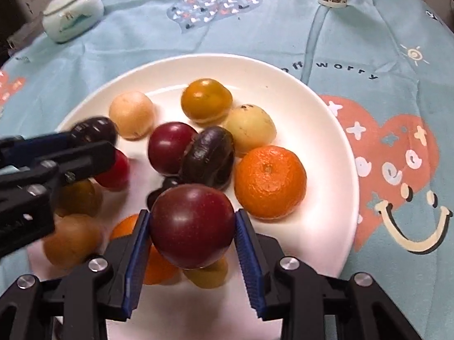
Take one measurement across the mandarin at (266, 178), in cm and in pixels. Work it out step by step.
Real size ≈ 4.5 cm
Edge pixels: (243, 155), (296, 207)
Size in the image = √((296 − 243)² + (207 − 155)²) = 74 px
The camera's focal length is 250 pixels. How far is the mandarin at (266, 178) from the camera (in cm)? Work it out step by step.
Depth = focal length × real size ÷ size in the image = 250 × 4.5 ÷ 74 = 15.2 cm
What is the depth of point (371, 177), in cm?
16.3
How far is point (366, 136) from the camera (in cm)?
18.2
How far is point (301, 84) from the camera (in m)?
0.18
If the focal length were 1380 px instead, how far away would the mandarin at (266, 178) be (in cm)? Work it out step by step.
Depth = focal length × real size ÷ size in the image = 1380 × 4.5 ÷ 74 = 83.9 cm
